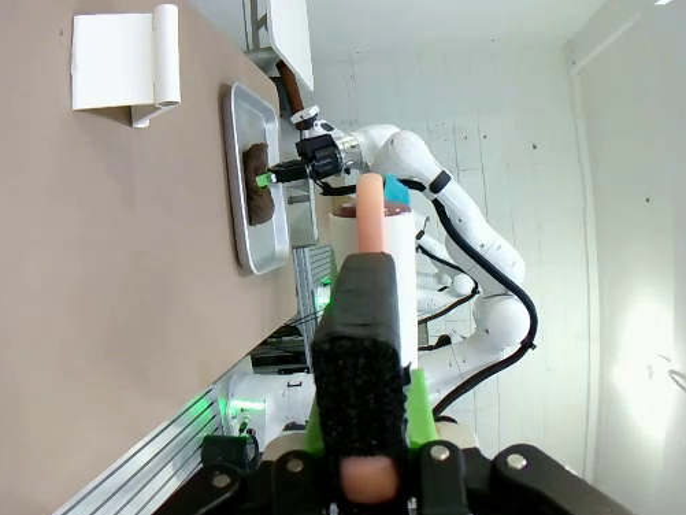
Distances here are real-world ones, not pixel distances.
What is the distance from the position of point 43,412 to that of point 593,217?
4143 mm

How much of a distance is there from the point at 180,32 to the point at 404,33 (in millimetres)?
3414

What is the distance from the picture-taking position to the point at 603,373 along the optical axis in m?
3.680

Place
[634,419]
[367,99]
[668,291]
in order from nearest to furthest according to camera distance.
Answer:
[668,291], [634,419], [367,99]

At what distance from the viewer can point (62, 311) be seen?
0.394m

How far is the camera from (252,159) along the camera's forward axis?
37.10 inches

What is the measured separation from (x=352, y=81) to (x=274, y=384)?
12.096 ft

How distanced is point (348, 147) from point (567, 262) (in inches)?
137.22

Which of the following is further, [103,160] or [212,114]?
[212,114]

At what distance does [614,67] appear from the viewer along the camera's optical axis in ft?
9.354

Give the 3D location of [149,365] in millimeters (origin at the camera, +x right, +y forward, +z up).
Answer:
(-227, 540, -124)

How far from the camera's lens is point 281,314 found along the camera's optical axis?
3.730 feet

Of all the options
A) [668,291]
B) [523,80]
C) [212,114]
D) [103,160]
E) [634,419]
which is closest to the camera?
[103,160]

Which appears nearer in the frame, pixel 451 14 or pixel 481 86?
pixel 451 14

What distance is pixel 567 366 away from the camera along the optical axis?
154.64 inches

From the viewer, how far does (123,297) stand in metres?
0.501

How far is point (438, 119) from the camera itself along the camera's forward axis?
13.506 ft

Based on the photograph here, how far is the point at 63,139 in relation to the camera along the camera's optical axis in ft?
1.337

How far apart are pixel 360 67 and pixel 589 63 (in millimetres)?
1975

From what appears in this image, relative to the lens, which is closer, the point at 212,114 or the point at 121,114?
the point at 121,114

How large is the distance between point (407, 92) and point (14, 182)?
4138 mm

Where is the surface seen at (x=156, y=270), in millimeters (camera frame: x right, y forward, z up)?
(-230, 581, -15)

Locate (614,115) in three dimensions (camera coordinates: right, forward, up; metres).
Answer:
(1.876, 3.002, 1.005)
